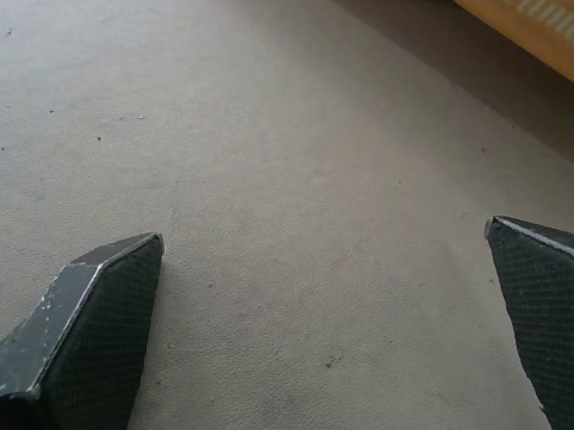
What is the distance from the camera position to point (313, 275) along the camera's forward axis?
105 millimetres

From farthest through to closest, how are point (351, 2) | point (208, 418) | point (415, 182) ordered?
1. point (351, 2)
2. point (415, 182)
3. point (208, 418)

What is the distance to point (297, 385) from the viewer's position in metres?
0.090

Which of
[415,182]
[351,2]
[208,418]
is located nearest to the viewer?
[208,418]

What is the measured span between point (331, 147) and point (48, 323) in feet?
0.291

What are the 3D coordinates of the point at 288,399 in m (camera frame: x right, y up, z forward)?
(0.000, -0.035, 0.088)

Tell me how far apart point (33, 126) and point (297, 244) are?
0.075 metres

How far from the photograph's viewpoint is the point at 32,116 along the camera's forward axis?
123mm

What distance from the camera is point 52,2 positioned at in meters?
0.155

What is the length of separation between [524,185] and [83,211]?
0.387 ft

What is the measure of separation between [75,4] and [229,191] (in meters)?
0.095

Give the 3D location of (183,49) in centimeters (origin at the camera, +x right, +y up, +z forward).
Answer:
(-3.3, 5.3, 15.0)

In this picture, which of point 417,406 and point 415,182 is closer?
point 417,406

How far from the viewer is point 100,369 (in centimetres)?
7.2

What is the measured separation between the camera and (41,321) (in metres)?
0.065

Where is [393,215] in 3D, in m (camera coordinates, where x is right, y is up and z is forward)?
(0.027, 0.000, 0.120)

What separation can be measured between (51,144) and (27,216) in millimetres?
23

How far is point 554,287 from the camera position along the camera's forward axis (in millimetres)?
77

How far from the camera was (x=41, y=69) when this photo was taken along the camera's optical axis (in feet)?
0.441

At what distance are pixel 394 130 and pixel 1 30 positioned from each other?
124mm

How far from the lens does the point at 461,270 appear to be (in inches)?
4.39

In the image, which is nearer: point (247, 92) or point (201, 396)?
point (201, 396)

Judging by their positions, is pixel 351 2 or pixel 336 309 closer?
pixel 336 309
